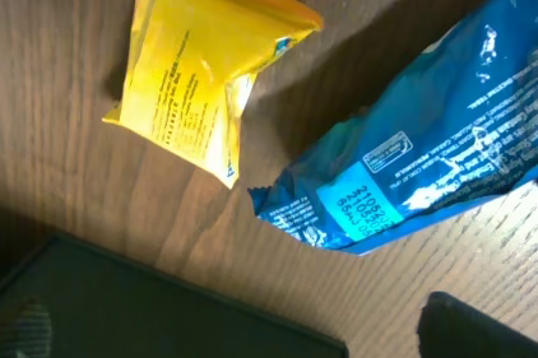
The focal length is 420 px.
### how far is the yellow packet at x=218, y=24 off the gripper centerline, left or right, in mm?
Probably 4 millimetres to the left.

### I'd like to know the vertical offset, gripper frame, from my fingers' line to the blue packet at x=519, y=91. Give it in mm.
A correction of 47 millimetres up.

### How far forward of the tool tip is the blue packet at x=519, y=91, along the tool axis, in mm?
32 millimetres.

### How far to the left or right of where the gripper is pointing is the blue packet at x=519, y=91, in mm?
73 millimetres to the right to line up with the blue packet at x=519, y=91.

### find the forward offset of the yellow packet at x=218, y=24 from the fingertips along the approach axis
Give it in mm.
About 60 millimetres, forward only.

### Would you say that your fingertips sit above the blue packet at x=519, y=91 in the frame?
No.

